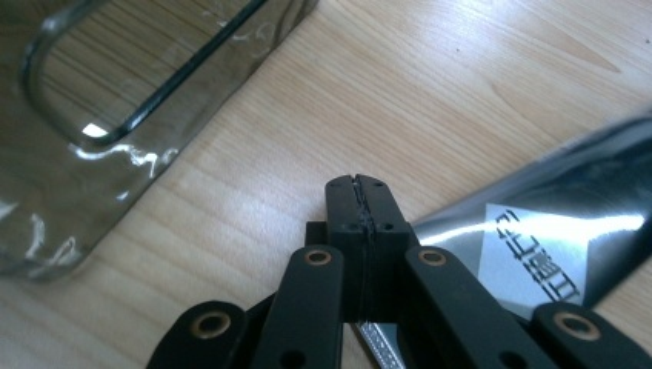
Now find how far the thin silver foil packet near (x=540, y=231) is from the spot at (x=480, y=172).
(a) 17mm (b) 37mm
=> (b) 37mm
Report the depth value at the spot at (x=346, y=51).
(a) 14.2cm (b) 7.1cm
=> (a) 14.2cm
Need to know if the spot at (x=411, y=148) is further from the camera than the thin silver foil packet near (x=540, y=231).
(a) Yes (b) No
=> (a) Yes
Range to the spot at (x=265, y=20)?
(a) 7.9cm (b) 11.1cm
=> (b) 11.1cm
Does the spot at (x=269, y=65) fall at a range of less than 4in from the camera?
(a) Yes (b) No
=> (b) No
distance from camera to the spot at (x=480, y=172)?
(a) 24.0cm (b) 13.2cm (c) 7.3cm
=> (b) 13.2cm
